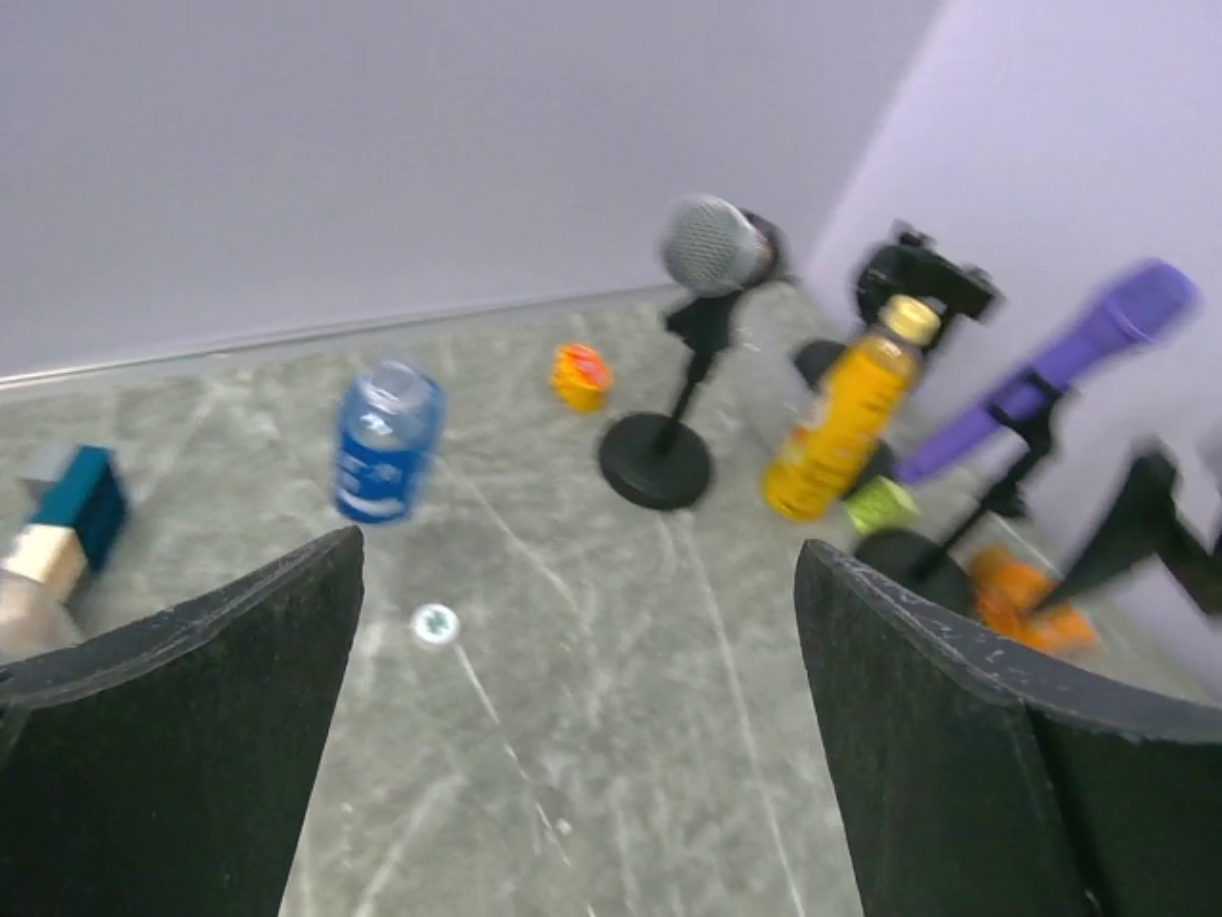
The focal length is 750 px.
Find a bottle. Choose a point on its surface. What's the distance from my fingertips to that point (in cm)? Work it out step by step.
Where the fingertips would meet: at (578, 552), depth ≈ 14.9 cm
Bottle: at (812, 469), depth ≈ 63.2 cm
Forward = object depth - fingertip depth = 63.2 - 14.9 = 48.3 cm
Right of the fingertips ≈ 17.8 cm
Down from the fingertips ≈ -1.3 cm
Total distance = √(forward² + right² + down²) = √(48.3² + 17.8² + (-1.3)²) = 51.5 cm
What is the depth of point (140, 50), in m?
0.451
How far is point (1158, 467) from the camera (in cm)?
34.1
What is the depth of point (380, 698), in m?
0.475
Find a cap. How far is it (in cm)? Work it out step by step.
Pixel: (913, 319)
Opposite edges: (888, 304), (933, 333)
Size in pixels = √((933 - 888)² + (333 - 304)²) = 54 px
Physical size ≈ 3.9 cm
Depth = focal length · physical size / size in pixels = 750 · 3.9 / 54 = 54.2 cm
